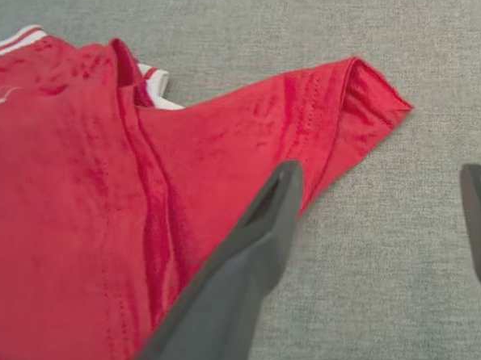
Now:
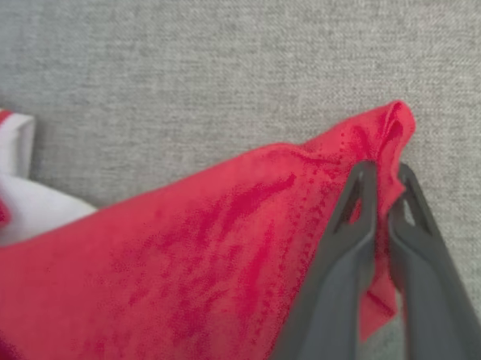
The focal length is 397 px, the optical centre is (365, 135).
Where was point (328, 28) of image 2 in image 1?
[327, 37]
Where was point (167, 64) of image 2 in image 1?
[241, 53]
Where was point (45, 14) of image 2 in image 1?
[176, 30]
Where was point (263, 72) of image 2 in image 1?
[292, 57]
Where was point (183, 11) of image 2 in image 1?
[251, 30]
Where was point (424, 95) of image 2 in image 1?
[376, 67]
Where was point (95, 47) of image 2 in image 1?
[203, 45]
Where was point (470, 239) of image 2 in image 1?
[400, 134]
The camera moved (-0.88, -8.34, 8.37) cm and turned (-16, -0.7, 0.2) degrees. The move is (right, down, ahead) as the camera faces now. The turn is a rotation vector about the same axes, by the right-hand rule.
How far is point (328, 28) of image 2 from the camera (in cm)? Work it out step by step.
Same point in image 1: (327, 37)
Lens distortion: small
Corrected for the turn = (327, 37) rotated by (16, 0.7, -0.2) degrees = (327, -93)
Disparity in y = -93 − 28 = -121 px
Pixels from centre = -93 − 135 = -228 px
Depth = (focal length × move down − pixels from centre × move ahead) / disparity = (397 × (-8.34) − (-228) × 8.37) / (-121) = (-3310.98 − (-1908.36)) / (-121) = -1402.62 / (-121) = 11.6 cm
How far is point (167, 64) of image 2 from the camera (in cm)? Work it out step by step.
Same point in image 1: (241, 53)
Lens distortion: small
Corrected for the turn = (241, 53) rotated by (16, 0.7, -0.2) degrees = (233, -72)
Disparity in y = -72 − 64 = -136 px
Pixels from centre = -72 − 135 = -207 px
Depth = (focal length × move down − pixels from centre × move ahead) / disparity = (397 × (-8.34) − (-207) × 8.37) / (-136) = (-3310.98 − (-1732.59)) / (-136) = -1578.39 / (-136) = 11.6 cm
